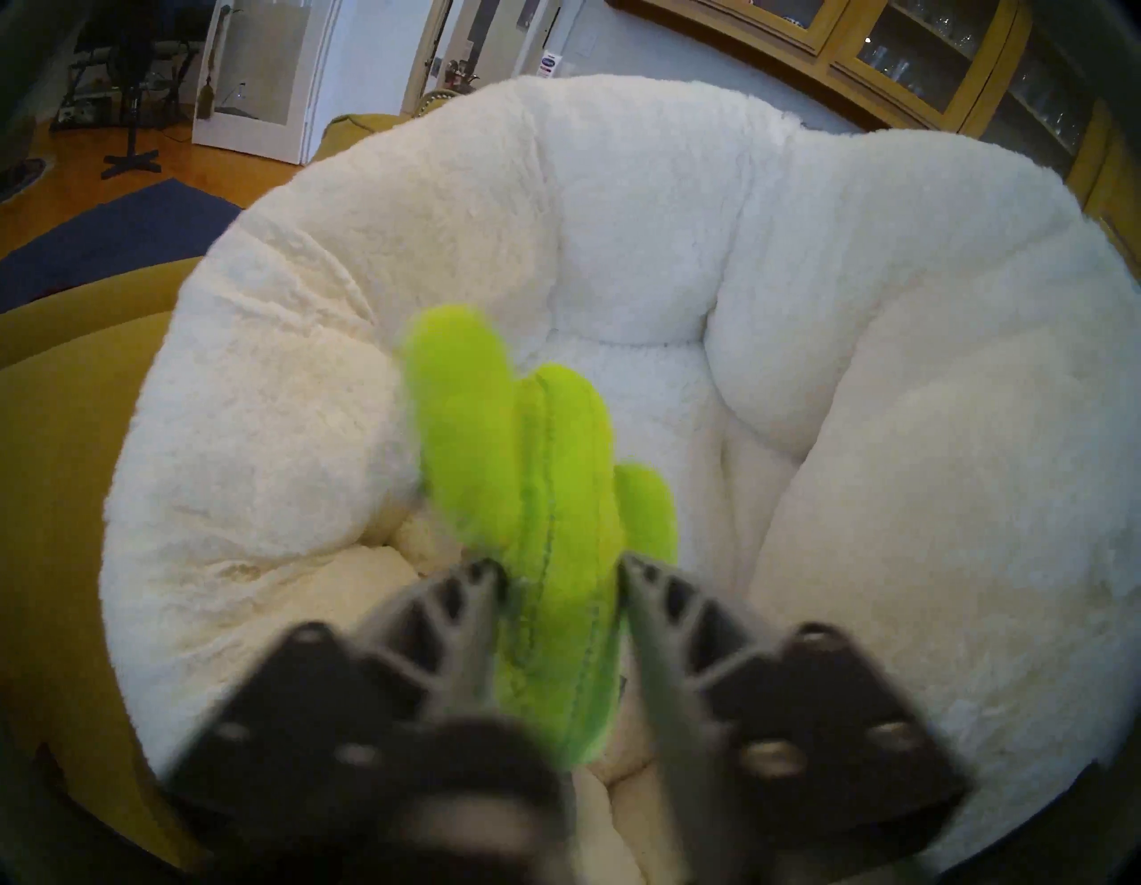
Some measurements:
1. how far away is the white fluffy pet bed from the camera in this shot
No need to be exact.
147 millimeters
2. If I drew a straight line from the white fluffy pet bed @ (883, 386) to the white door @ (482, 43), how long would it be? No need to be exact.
1967 millimeters
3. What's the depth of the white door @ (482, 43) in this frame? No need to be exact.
1398 millimeters
